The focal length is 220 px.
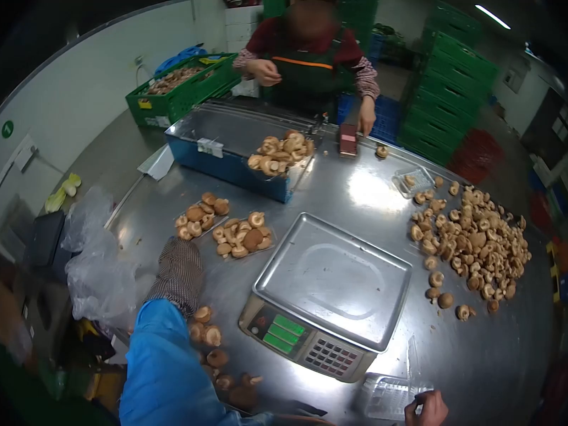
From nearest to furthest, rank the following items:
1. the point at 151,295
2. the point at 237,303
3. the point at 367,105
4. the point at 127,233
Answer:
the point at 151,295
the point at 237,303
the point at 127,233
the point at 367,105

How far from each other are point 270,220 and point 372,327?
0.449m

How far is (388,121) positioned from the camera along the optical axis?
184.0 cm

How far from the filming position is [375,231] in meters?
0.669

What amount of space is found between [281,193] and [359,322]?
1.396ft

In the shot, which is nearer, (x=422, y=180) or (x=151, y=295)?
(x=151, y=295)

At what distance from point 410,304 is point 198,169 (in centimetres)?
86.6

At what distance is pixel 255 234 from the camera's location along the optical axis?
1.916ft

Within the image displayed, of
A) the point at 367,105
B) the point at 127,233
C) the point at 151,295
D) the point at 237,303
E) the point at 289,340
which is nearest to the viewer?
the point at 151,295

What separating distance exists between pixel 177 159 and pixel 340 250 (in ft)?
2.361

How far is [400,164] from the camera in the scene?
0.814m

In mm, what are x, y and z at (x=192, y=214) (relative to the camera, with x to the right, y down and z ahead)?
(-269, 2, 599)

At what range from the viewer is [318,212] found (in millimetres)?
715

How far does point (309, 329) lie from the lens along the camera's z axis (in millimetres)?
435

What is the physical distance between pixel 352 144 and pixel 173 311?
838 millimetres

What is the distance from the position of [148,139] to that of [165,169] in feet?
1.928

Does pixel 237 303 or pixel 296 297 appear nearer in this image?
pixel 296 297

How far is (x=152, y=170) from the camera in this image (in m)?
0.695

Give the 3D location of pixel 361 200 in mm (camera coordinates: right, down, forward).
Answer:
(272, -47, 734)

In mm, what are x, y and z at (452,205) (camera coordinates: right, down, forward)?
(711, -41, 718)

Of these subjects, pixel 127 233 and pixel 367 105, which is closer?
pixel 127 233

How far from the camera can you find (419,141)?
1.576 metres

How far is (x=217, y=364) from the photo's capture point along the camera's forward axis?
413mm
